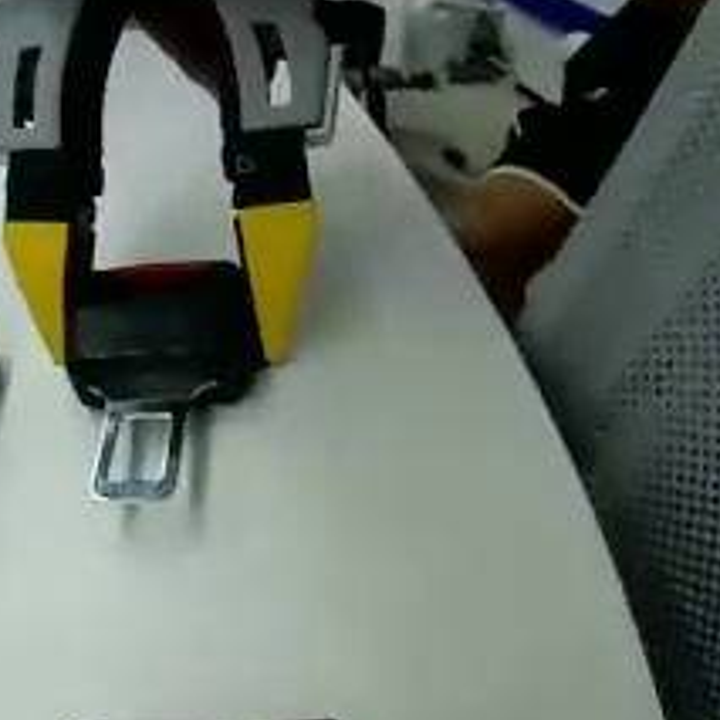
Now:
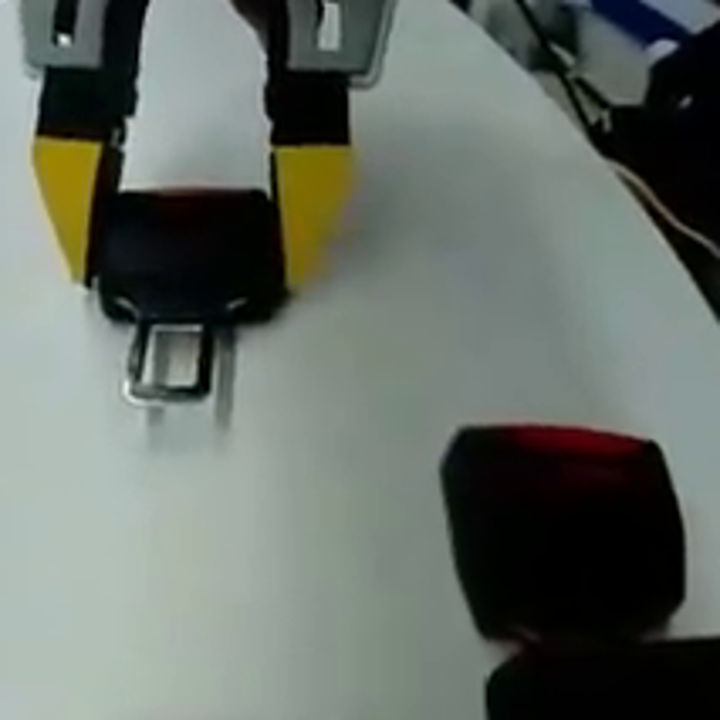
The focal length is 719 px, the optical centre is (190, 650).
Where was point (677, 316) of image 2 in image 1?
[433, 368]
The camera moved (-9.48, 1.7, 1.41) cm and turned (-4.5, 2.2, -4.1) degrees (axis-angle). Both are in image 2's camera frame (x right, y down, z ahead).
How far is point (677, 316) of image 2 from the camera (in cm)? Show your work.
Same point in image 1: (433, 368)
Lens distortion: too large to triangulate
Estimated depth ≈ 19.1 cm
